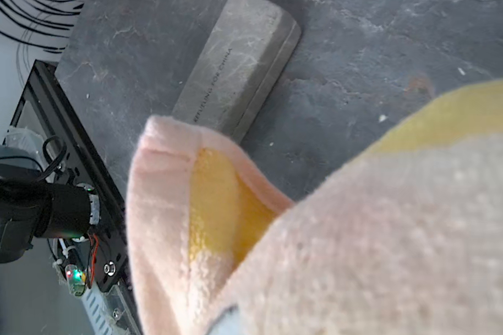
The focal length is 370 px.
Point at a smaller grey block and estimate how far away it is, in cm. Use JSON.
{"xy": [252, 41], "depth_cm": 30.1}
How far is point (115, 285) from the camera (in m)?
0.437
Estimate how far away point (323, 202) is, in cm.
6.6
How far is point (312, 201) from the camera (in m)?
0.068
